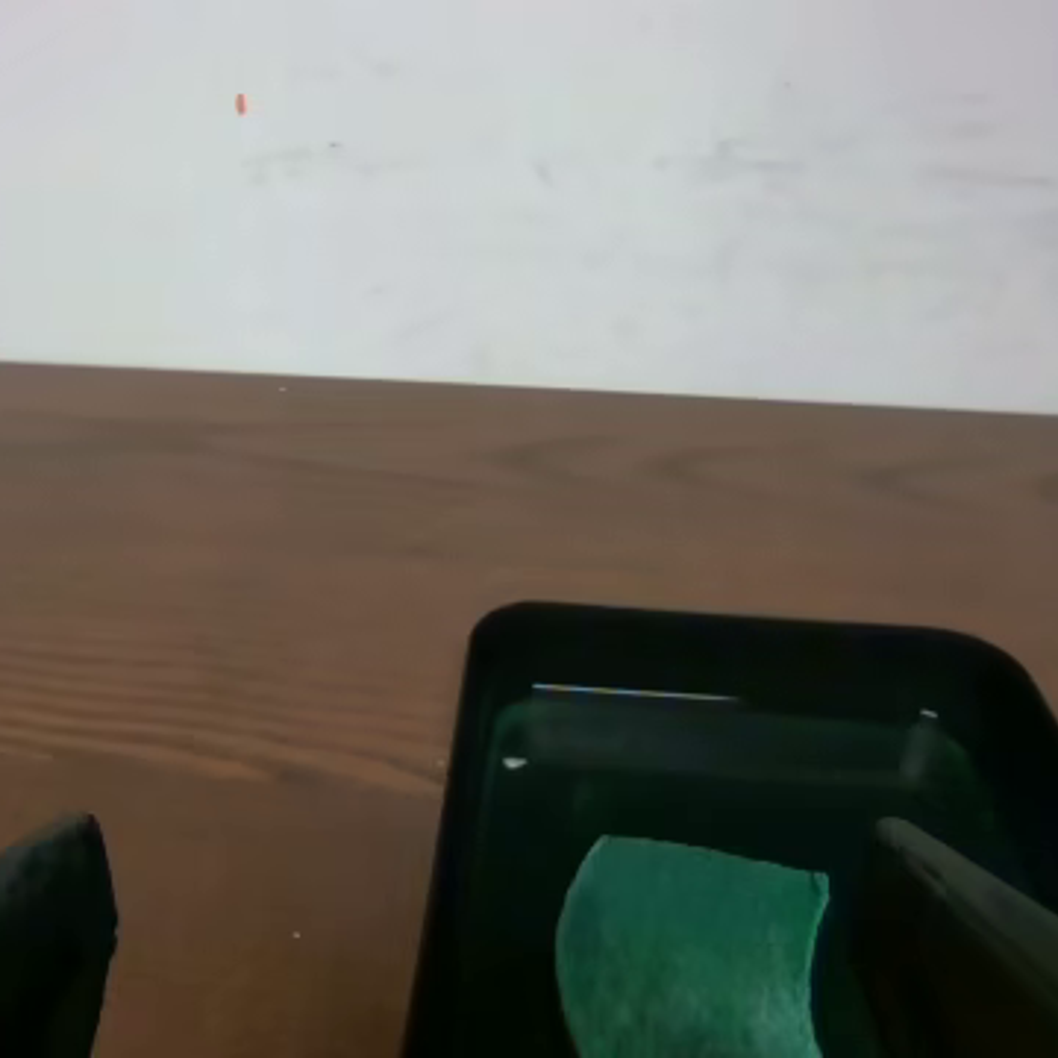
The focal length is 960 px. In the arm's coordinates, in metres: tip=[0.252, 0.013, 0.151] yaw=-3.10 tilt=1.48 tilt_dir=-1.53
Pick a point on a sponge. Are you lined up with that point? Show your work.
Sponge: at (697, 941)
Where the gripper would land if lowered vertically: below the image
Gap right in the image ≈ 0.055 m
Gap up in the image ≈ 0.082 m
Image right, in the arm's axes = (cos(yaw), sin(yaw)) = (cos(-3.10), sin(-3.10)) = (-0.999, -0.042)
Image up, in the arm's axes = (-sin(yaw), cos(yaw)) = (0.042, -0.999)
Move = gap right * image right + gap up * image up = 0.055 * (-0.999, -0.042) + 0.082 * (0.042, -0.999) = (-0.052, -0.084) m
Goal = tip + move = (0.252, 0.013) + (-0.052, -0.084) = (0.200, -0.071) m
Length of the move = sqrt((-0.052)^2 + (-0.084)^2) = 0.099 m
Lined up (within 0.02 m)? 0.099 >= 0.02, so no
